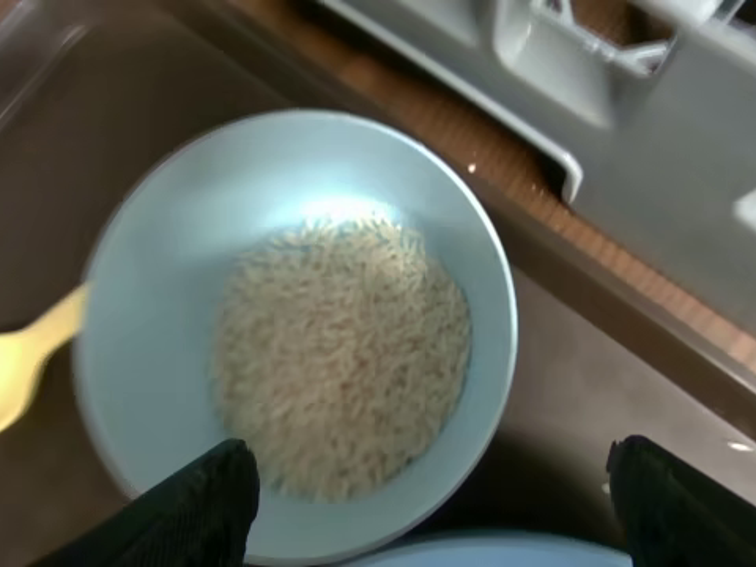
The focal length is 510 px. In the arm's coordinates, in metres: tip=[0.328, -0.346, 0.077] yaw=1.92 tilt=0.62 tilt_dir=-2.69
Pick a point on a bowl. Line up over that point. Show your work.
Bowl: pixel (290, 167)
Going straight down, the gripper lands at: (440, 423)
Gap right in the image ~ -0.047 m
Gap up in the image ~ 0.080 m
Image right, in the arm's axes = (cos(yaw), sin(yaw)) = (cos(1.92), sin(1.92)) = (-0.342, 0.940)
Image up, in the arm's axes = (-sin(yaw), cos(yaw)) = (-0.940, -0.342)
Move = gap right * image right + gap up * image up = -0.047 * (-0.342, 0.940) + 0.080 * (-0.940, -0.342) = (-0.059, -0.072) m
Target = tip + move = (0.328, -0.346) + (-0.059, -0.072) = (0.269, -0.418) m
Distance to move = sqrt((-0.059)**2 + (-0.072)**2) = 0.093 m
Lined up to begin with (within 0.02 m)? 0.093 >= 0.02, so no
